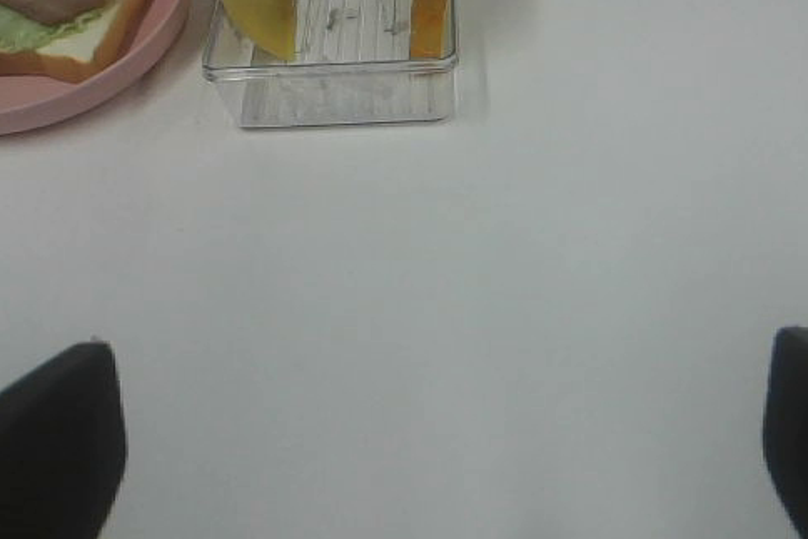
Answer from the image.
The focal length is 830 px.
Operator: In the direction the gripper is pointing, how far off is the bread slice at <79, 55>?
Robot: 37.3cm
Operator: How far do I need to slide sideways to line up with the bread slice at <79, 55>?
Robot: Left: 19.5cm
